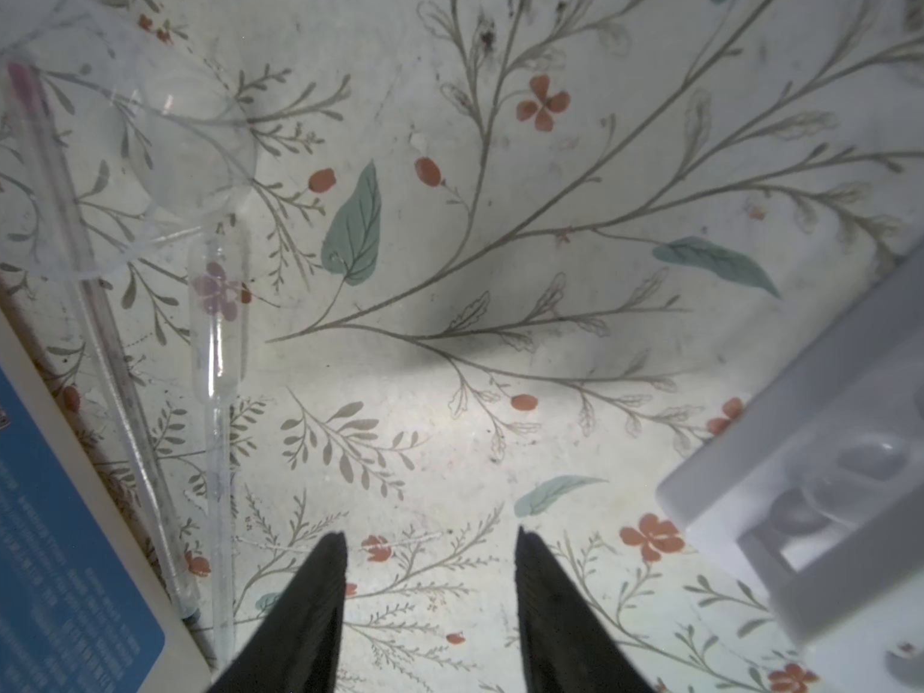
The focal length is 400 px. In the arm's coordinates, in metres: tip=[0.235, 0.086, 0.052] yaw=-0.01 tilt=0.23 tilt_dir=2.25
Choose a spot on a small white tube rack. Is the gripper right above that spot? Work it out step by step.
Small white tube rack: pixel (873, 448)
Where the gripper would land: (446, 444)
Gap right in the picture ≈ 0.110 m
Gap up in the picture ≈ 0.017 m
Picture right, in the arm's axes = (cos(yaw), sin(yaw)) = (cos(-0.01), sin(-0.01)) = (1.000, -0.010)
Picture up, in the arm's axes = (-sin(yaw), cos(yaw)) = (0.010, 1.000)
Move = gap right × picture right + gap up × picture up = 0.110 × (1.000, -0.010) + 0.017 × (0.010, 1.000) = (0.110, 0.016) m
Target = tip + move = (0.235, 0.086) + (0.110, 0.016) = (0.345, 0.102) m
Distance to move = √(0.110² + 0.016²) = 0.111 m
Lined up (within 0.02 m)? 0.111 ≥ 0.02, so no
